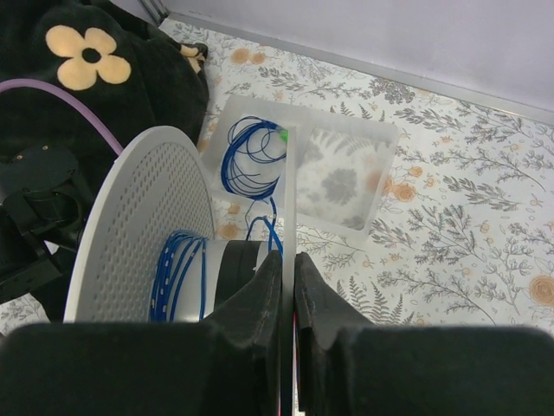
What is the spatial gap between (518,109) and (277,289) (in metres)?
0.61

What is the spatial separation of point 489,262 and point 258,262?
0.44 meters

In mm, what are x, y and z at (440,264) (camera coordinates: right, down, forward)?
(227, 79, 510)

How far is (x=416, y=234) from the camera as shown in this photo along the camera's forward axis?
0.53 meters

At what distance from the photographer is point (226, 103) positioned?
2.297 ft

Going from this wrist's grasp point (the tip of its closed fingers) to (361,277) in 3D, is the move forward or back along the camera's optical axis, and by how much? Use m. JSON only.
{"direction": "forward", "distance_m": 0.386}

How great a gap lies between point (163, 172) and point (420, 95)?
0.55m

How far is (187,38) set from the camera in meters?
0.81

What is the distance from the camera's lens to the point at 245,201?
24.69 inches

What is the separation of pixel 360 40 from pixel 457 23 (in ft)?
0.55

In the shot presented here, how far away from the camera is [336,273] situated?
547 mm

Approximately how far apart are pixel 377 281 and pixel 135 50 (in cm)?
49.2

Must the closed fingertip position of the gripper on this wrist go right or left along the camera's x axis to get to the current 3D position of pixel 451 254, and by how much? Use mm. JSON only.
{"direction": "right", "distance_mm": 238}

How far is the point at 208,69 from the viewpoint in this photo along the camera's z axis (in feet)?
2.48

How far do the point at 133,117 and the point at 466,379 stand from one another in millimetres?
580

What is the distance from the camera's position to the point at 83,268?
0.376 feet

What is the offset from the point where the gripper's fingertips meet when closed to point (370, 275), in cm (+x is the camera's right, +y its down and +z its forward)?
(13.0, 7.7, 38.3)

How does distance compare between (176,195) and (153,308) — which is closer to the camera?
(153,308)

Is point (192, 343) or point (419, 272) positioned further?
point (419, 272)

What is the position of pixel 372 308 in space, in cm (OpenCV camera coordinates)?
(13.4, 14.0, 51.7)

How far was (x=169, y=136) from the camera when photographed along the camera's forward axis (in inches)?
6.98

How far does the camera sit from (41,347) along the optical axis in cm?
3.3

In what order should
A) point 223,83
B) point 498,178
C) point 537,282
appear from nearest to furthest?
point 537,282
point 498,178
point 223,83

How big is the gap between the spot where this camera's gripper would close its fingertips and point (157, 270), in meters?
0.06

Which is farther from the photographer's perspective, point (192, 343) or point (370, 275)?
point (370, 275)

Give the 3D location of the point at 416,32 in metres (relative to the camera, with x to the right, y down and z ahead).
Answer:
(0.209, -0.262, 0.552)

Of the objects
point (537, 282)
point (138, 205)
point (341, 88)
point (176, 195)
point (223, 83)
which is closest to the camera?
point (138, 205)
